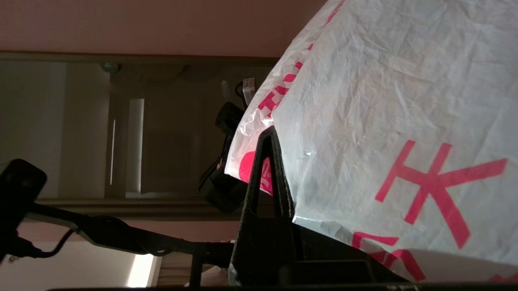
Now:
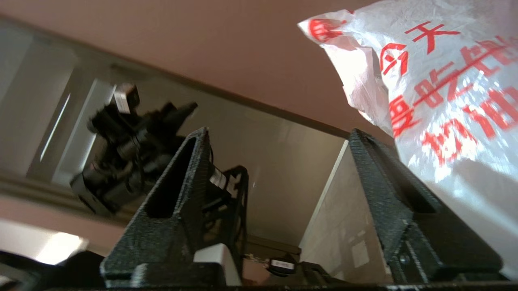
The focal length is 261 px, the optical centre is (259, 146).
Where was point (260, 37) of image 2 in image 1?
out of view
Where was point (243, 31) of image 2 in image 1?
out of view
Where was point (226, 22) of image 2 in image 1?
out of view
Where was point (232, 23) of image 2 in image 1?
out of view
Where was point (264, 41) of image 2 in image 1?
out of view
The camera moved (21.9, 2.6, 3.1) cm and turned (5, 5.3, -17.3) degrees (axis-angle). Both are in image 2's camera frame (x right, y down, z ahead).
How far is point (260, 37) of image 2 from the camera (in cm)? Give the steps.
In image 1: out of view, so can't triangulate
Depth ≈ 56.3 cm
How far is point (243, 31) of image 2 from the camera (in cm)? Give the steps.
In image 1: out of view, so can't triangulate
Depth ≈ 55.9 cm
